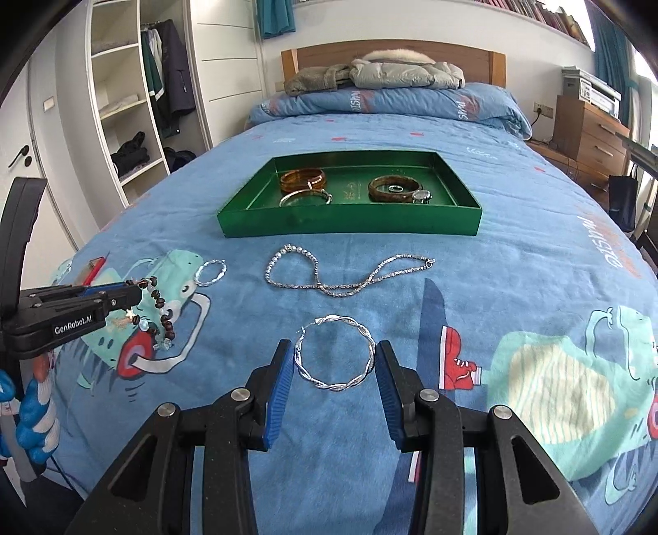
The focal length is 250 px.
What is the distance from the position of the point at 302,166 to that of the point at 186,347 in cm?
36.5

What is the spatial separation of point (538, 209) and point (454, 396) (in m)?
0.349

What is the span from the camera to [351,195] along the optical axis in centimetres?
33.1

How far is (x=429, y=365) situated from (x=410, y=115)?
4.098 feet

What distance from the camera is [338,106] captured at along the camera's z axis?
1093 mm

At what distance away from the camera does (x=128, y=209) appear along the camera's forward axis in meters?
0.514

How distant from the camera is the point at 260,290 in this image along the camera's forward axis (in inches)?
8.78

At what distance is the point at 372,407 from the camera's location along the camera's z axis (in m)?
0.141

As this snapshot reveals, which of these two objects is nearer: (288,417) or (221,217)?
(288,417)

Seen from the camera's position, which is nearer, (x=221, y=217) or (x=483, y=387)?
(x=483, y=387)

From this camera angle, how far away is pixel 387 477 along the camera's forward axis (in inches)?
4.27

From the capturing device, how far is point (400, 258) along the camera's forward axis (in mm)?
229

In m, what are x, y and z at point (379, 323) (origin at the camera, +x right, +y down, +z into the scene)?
(0.033, 0.031, 0.182)

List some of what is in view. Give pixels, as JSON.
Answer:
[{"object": "beads", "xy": [158, 305]}, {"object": "twisted silver hoop", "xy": [335, 354]}]

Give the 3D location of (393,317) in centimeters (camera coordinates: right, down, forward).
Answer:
(4.3, 2.8, 18.4)

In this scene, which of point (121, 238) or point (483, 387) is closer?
point (483, 387)

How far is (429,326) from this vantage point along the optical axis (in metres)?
0.174

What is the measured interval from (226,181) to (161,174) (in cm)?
108.4
